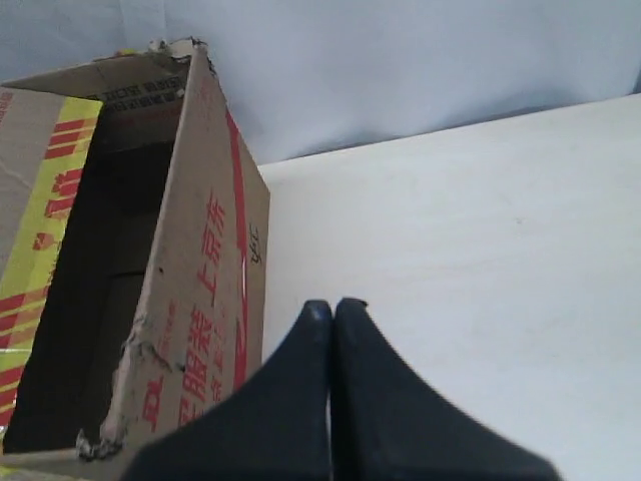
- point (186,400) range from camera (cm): 29.2
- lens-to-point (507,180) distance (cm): 50.2
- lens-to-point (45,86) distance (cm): 42.7
